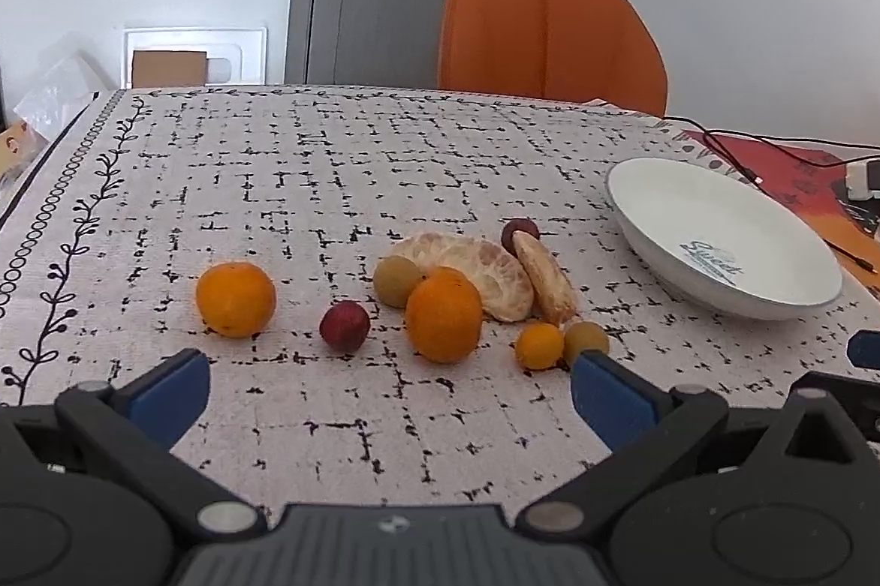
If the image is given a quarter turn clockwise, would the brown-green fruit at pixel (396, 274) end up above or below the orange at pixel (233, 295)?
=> below
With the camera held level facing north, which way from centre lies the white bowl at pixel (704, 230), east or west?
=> east
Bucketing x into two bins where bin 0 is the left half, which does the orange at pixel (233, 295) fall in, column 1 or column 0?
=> column 0
